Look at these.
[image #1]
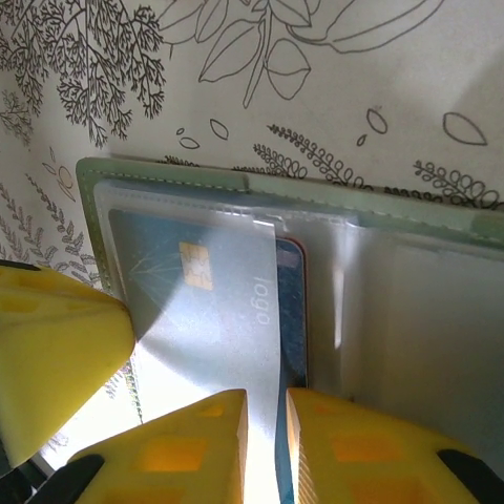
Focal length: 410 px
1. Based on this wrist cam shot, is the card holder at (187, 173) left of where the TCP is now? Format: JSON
{"value": true}
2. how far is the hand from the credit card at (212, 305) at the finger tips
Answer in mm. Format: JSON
{"value_mm": 27}
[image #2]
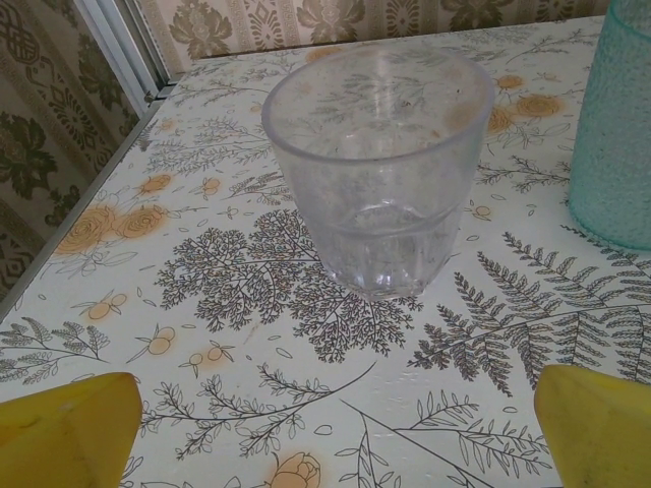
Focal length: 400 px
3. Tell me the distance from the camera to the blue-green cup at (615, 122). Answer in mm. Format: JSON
{"value_mm": 147}
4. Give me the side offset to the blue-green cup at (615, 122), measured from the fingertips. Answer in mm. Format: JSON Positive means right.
{"right_mm": 106}
